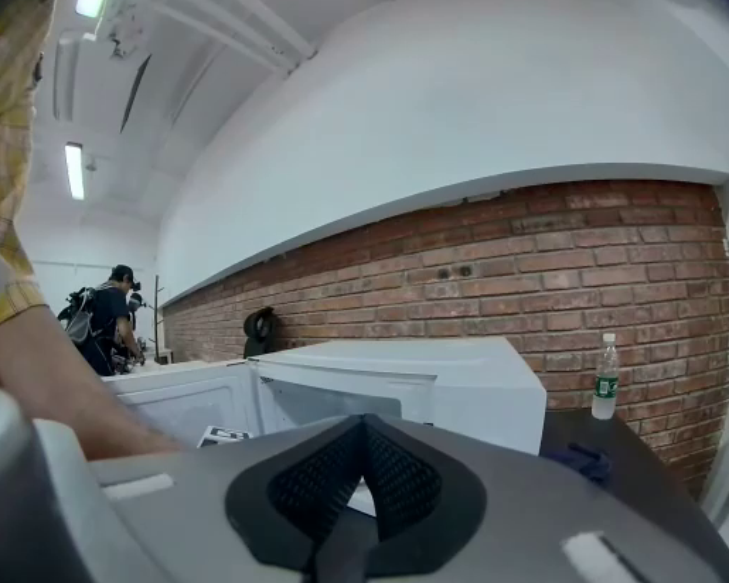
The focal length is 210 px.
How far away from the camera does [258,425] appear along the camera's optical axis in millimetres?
340

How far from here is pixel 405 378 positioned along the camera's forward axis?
220 millimetres

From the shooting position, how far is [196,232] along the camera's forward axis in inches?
64.75

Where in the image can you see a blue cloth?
(579, 462)

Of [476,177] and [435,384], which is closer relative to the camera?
[435,384]

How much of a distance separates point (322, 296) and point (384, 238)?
1.242ft

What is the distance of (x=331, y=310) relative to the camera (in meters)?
0.921

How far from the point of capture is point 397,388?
22.4 cm

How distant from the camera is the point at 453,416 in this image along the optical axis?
17.0 centimetres

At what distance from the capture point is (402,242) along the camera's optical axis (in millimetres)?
769

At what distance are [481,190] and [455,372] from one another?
604mm

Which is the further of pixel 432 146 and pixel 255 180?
pixel 255 180

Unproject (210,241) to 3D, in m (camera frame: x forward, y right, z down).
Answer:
(1.418, -1.165, -0.402)

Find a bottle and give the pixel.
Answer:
(606, 377)

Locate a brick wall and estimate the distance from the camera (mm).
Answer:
[508,266], 582 mm

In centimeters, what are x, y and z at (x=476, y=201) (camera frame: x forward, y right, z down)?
(64.1, 36.6, -30.3)

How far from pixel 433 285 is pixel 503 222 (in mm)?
302

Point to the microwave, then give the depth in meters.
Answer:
[409,379], 0.217 meters

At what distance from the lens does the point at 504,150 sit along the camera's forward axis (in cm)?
48.3

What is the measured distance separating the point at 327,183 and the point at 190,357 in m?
2.535

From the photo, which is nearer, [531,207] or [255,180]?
[531,207]
